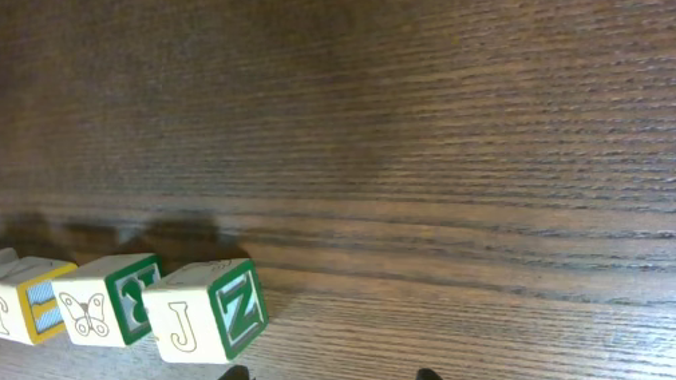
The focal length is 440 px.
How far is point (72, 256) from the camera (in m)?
0.21
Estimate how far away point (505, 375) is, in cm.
14.7
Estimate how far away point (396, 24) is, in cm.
12.9
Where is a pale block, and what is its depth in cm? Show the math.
Location: (19, 309)
Opposite edges: (11, 339), (27, 258)
Size in the image = √((27 − 11)² + (339 − 258)²) = 83 px
Real size ≈ 3.8 cm
Distance = focal length × real size / size in the image = 440 × 3.8 / 83 = 20.1 cm
